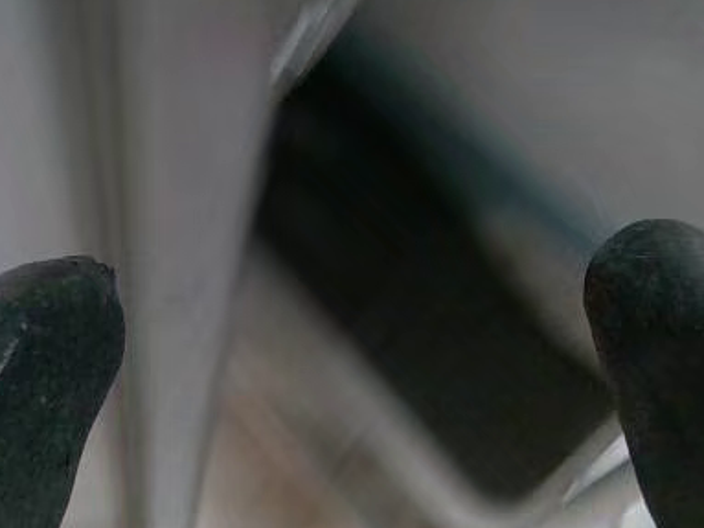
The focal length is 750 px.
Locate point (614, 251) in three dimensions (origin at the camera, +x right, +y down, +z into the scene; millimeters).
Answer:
(34, -2, 99)

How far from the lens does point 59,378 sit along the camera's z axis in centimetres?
7.8

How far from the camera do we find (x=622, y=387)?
97mm

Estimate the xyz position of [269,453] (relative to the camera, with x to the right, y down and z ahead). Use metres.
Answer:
(-0.096, 0.218, 0.853)

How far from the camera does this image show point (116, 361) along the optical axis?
10.4cm

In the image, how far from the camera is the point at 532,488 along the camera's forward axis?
447mm

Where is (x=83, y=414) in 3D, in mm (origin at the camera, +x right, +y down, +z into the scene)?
(-33, 18, 89)

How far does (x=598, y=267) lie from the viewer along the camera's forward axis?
0.333ft

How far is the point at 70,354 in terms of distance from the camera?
0.082 metres

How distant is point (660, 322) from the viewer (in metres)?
0.085

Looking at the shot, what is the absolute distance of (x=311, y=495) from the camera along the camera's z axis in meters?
0.838

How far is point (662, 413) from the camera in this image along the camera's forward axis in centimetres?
8.6
